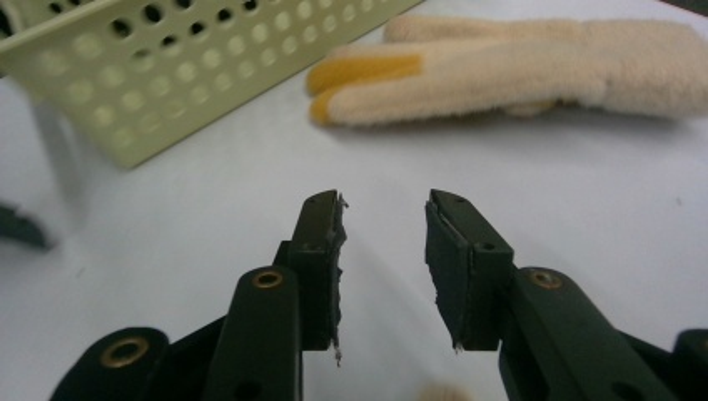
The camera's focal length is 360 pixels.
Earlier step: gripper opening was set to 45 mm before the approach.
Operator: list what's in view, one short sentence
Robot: A pale yellow-green perforated basket and a cream glove with yellow fingertips are on a white surface, with black gripper jaws in front.
Operator: Where along the depth axis is the pale yellow perforated basket seen at (167, 76), counting from the camera? [m]
Robot: Approx. 0.183 metres
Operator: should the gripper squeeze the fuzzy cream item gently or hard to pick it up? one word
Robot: Gently
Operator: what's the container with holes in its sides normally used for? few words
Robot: holding or storing small items
Operator: Who's closer to the camera, the surface at (172, 268) or the surface at (500, 298)?
Robot: The surface at (500, 298)
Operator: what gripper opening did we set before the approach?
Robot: 45 mm
